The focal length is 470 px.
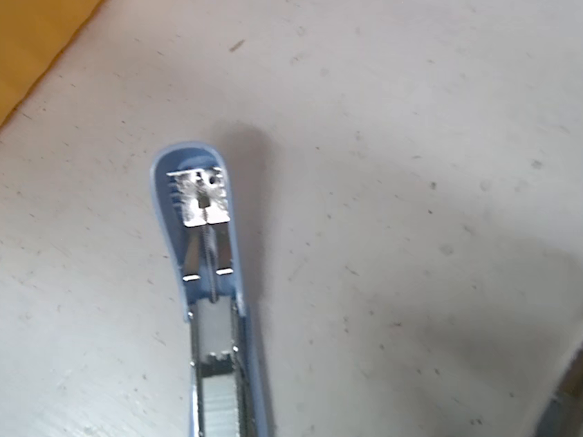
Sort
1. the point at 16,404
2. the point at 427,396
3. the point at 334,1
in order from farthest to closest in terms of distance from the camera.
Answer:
1. the point at 334,1
2. the point at 16,404
3. the point at 427,396

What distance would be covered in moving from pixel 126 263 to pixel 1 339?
57 mm

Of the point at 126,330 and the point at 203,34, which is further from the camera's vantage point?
the point at 203,34

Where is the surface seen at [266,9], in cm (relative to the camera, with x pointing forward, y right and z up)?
(21.5, -1.1, 9.2)

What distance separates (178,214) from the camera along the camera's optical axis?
0.546ft

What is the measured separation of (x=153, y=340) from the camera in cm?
18.6

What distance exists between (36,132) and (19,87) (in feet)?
0.06

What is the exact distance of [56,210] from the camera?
206 millimetres

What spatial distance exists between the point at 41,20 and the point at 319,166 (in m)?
0.13

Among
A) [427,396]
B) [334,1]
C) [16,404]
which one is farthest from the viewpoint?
[334,1]

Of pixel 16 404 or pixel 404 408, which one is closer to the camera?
pixel 404 408

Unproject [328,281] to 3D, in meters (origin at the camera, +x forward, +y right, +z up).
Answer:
(0.181, 0.015, -0.022)

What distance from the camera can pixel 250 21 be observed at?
0.703ft

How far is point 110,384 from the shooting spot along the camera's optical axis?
0.607 ft

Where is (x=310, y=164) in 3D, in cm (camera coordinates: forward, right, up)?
(19.3, 0.8, 2.1)

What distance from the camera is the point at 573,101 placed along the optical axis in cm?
18.3

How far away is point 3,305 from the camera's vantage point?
7.85 inches

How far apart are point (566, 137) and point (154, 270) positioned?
173 millimetres

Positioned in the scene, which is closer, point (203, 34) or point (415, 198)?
point (415, 198)

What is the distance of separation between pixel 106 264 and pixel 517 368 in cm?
16.3

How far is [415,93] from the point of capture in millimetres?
194

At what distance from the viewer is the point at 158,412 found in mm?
180

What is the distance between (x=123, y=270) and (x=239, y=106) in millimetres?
81
